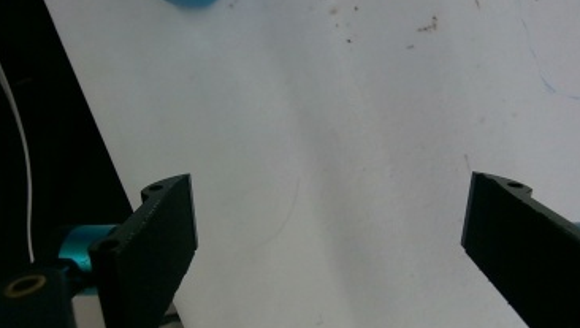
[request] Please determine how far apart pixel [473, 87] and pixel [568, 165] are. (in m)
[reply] My estimate is 0.086 m.
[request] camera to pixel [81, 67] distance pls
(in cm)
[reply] Depth: 24.3 cm.
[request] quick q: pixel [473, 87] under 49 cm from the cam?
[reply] yes
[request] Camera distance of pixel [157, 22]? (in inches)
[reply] 9.3 in, roughly.
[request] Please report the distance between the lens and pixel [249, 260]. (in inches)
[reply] Maybe 9.9 in.
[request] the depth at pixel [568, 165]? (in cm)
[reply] The depth is 23.5 cm.
